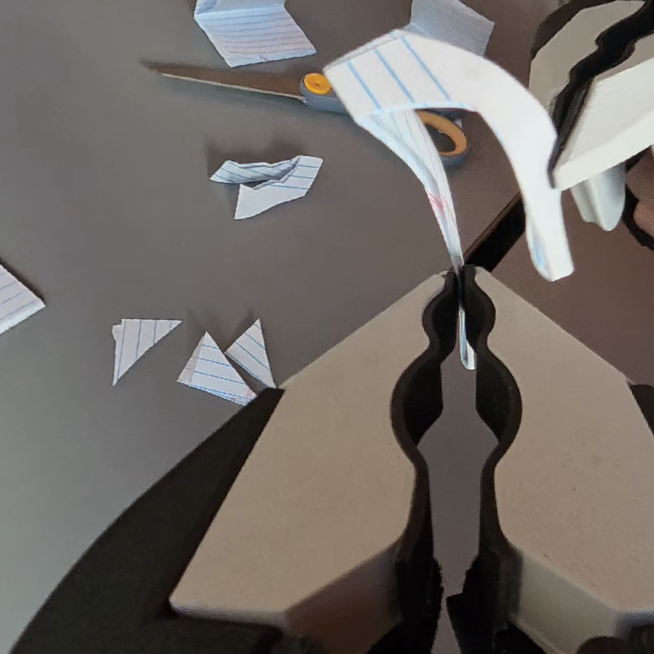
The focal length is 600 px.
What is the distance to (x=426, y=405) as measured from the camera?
0.10 m

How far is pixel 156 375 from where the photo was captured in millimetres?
299

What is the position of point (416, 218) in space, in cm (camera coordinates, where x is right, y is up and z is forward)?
(6.0, 6.8, 37.0)

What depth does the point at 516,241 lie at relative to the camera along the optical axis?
15.04 inches

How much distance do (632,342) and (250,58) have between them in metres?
0.31

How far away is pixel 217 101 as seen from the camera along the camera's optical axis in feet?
1.27

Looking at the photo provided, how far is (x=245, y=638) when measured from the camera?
66 mm

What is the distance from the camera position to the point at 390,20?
0.46m

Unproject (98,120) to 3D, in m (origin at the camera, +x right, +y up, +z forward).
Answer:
(-0.117, 0.113, 0.365)

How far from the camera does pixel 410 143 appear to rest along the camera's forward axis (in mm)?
127

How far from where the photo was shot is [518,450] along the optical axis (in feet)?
0.26

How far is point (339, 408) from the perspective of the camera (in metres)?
0.09

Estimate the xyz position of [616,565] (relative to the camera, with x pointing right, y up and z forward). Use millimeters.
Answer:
(33, -27, 62)
